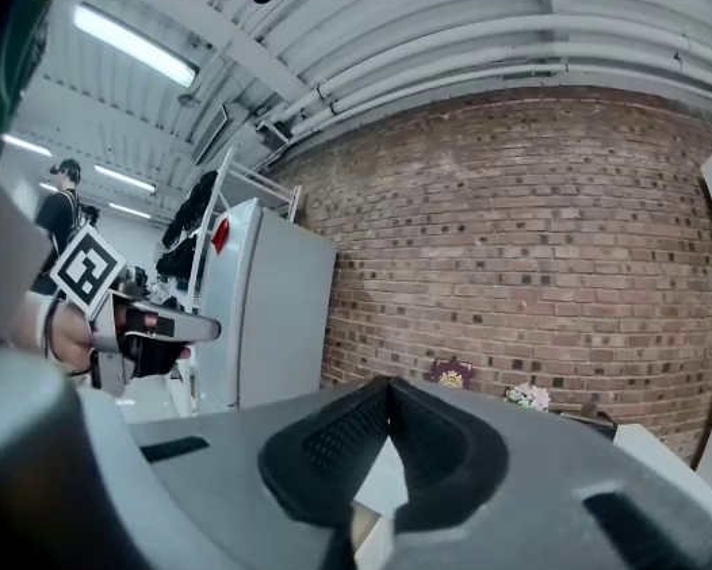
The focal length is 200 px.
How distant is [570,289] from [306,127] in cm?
203.0

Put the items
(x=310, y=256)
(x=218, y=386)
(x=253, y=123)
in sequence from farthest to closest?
(x=253, y=123) > (x=310, y=256) > (x=218, y=386)

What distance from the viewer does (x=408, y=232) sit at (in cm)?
101.9

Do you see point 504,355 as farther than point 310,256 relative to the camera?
No

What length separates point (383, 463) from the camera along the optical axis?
1.603ft

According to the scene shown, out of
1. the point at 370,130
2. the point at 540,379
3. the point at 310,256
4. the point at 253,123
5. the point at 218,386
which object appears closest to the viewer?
the point at 540,379

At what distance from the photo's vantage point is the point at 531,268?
65.2 cm

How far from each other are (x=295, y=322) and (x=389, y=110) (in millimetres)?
1608

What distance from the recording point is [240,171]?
1.286 m

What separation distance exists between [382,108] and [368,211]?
0.899 metres

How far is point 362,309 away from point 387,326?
0.184m

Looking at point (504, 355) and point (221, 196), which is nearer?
point (504, 355)

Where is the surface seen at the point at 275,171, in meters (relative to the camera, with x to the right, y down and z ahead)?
(-0.945, -1.264, 2.096)

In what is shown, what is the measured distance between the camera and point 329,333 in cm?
124.3

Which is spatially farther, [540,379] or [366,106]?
[366,106]

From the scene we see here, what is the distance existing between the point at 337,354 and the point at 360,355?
0.165 meters

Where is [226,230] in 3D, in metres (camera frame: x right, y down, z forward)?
(-0.605, -0.241, 0.874)

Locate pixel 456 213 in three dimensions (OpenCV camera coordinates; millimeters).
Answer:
(481, -349, 873)

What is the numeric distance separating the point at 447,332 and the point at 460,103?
1392 mm

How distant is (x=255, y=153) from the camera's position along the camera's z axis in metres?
1.921

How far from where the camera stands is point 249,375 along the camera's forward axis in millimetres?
809

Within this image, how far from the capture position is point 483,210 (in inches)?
31.29

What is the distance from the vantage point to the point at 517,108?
0.694 metres
